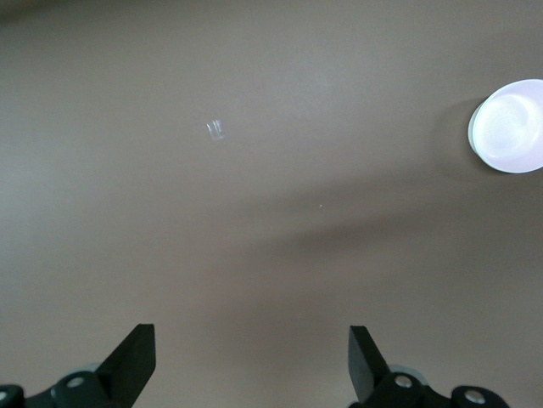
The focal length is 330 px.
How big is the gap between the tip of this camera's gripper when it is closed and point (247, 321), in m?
0.457

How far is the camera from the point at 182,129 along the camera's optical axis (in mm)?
531

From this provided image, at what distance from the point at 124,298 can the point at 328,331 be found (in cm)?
38.6

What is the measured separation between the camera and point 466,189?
0.492m

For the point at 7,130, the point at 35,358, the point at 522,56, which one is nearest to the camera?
the point at 522,56

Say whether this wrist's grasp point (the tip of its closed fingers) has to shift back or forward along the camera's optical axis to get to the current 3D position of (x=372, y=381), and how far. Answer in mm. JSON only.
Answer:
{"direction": "back", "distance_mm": 51}

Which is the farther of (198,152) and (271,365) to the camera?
(271,365)

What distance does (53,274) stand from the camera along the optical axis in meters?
0.632

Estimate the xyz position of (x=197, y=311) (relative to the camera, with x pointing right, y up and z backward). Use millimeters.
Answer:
(-142, -191, -606)

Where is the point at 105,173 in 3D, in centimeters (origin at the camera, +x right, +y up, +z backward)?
(-29.2, 5.9, -56.7)

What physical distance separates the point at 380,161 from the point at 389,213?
0.272 ft

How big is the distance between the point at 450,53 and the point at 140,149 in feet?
1.614

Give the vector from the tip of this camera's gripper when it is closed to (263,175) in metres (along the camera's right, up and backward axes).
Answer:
(-0.007, 0.114, -0.366)

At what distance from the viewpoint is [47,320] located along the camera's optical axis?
660 mm

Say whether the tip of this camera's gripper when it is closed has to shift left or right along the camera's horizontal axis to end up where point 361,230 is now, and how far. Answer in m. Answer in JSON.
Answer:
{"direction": "right", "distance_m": 0.150}

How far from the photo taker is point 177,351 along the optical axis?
63.3cm

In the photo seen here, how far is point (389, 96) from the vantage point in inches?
18.79

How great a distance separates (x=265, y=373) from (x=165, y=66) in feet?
1.852

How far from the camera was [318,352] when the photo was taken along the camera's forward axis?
59.1 cm

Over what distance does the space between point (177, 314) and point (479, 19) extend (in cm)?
66.6

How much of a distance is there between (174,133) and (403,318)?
490 mm

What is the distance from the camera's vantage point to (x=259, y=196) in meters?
0.539

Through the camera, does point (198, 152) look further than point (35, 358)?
No

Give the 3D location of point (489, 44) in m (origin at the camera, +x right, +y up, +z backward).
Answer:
(0.293, 0.222, -0.445)

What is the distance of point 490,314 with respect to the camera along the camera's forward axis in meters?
0.531

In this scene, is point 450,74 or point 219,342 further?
point 219,342

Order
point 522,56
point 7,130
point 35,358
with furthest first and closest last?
point 35,358, point 7,130, point 522,56
